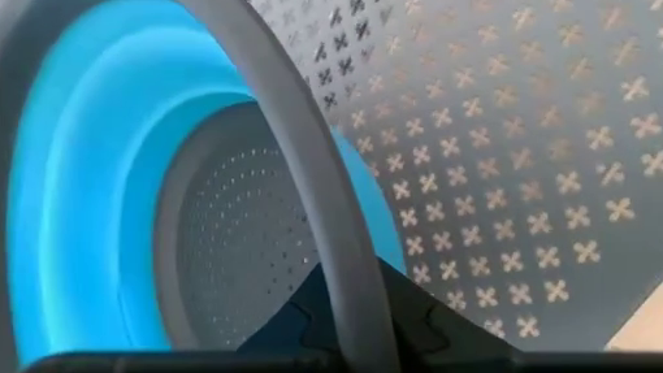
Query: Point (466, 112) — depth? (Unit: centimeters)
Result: I'd estimate 15.4 cm.
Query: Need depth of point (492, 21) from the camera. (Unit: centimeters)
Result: 14.9 cm, roughly.
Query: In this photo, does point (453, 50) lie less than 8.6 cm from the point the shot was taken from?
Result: nope
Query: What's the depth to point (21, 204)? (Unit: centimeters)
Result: Close to 17.1 cm.
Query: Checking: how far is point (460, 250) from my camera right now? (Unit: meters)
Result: 0.155 m from the camera.
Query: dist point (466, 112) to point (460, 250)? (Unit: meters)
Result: Looks like 0.050 m.
